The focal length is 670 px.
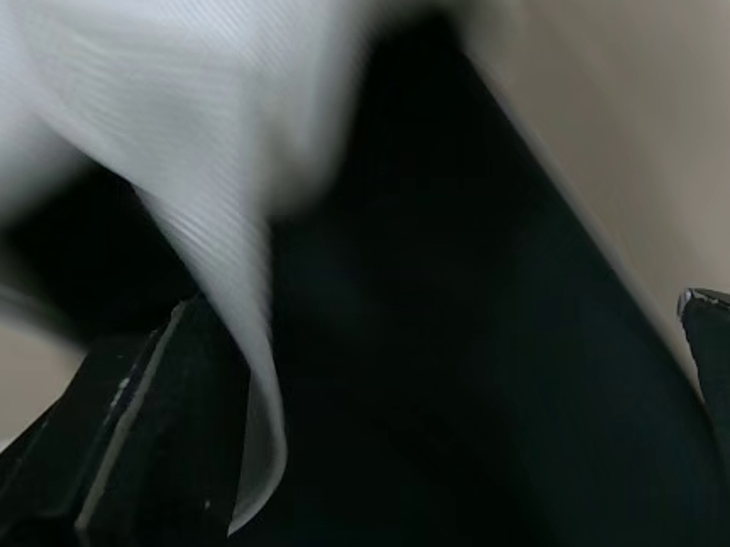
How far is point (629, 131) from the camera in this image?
0.125 m

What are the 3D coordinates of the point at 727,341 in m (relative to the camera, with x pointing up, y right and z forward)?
(-0.009, 0.048, 0.086)

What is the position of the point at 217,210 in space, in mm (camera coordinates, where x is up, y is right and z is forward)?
(7, -17, 80)

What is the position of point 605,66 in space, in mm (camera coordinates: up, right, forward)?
(40, 47, 125)

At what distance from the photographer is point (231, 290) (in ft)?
0.272

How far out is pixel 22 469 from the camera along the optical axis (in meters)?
0.063

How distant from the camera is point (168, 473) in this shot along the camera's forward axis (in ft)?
0.229

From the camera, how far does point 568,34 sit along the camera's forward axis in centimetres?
12.5

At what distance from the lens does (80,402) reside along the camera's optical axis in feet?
0.224

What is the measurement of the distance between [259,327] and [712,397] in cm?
6.2

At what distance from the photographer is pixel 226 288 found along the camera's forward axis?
0.083 meters

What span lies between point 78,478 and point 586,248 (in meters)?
0.086

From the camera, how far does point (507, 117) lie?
11.4cm

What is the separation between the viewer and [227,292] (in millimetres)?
83
